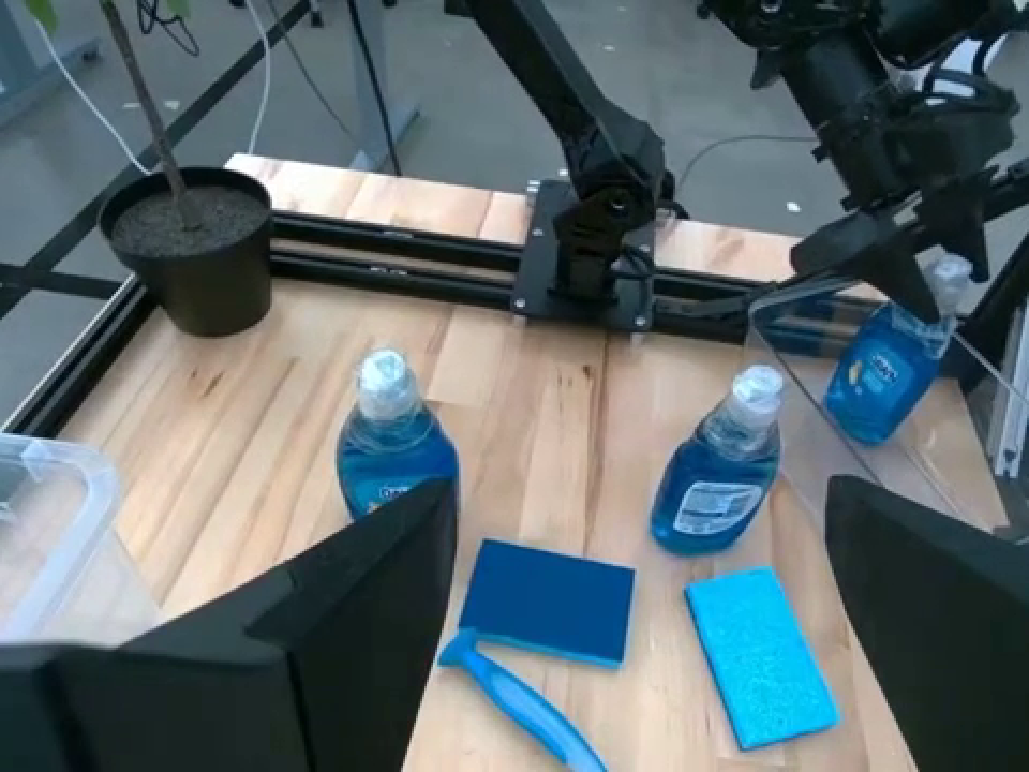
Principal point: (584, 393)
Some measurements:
In cm, what is the displacement from the camera's optical center to the soap bottle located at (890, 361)? Use the axes x right, y down, z forward. 23.0, -2.3, 52.0
